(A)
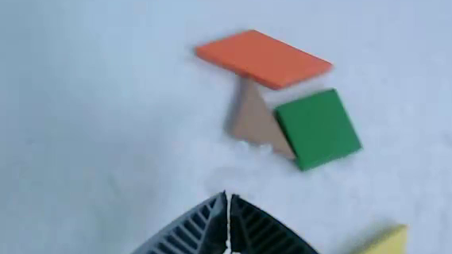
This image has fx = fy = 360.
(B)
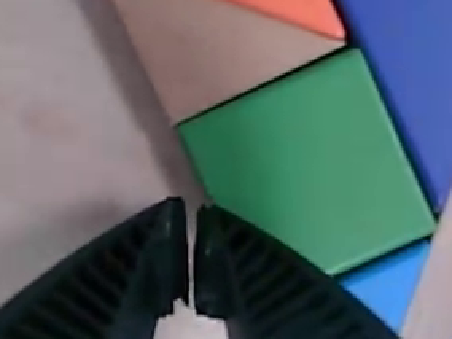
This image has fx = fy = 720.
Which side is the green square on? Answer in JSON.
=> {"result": "right"}
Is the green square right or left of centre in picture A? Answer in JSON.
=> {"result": "right"}
